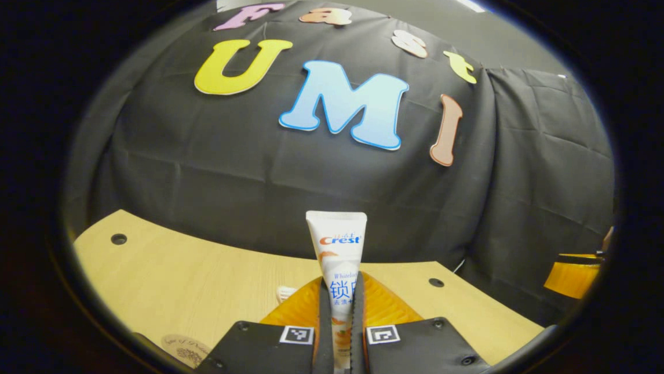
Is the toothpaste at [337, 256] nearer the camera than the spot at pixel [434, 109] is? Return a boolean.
true
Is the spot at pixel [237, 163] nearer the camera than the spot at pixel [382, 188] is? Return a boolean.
true
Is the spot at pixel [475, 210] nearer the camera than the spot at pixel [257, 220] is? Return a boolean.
false
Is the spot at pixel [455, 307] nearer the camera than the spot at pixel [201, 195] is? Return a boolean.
true
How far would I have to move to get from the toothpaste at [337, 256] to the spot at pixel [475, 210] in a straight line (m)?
0.978
